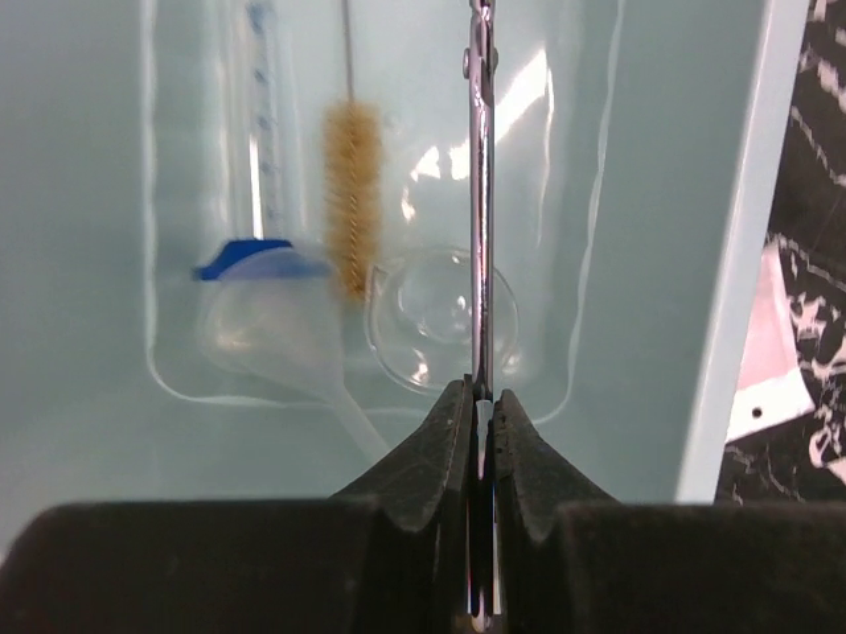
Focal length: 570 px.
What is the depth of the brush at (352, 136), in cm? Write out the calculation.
True span ≈ 11.4 cm
Endpoints: (352, 45), (352, 300)
Span in the image = 300 − 45 = 255 px
Depth = focal length × true span / span in the image = 570 × 11.4 / 255 = 25.5 cm
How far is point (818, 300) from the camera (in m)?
0.30
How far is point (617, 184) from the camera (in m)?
0.22
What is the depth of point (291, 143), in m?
0.26
